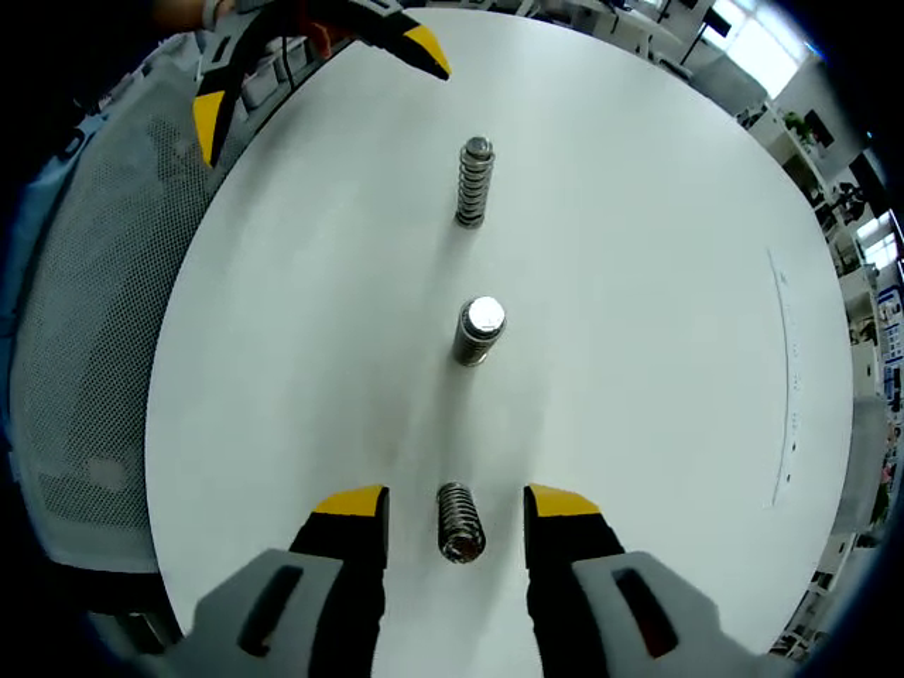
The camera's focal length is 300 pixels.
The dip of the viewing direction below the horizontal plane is 77°.
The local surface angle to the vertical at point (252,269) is 90°.
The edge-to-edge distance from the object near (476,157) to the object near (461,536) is 13.8 centimetres.
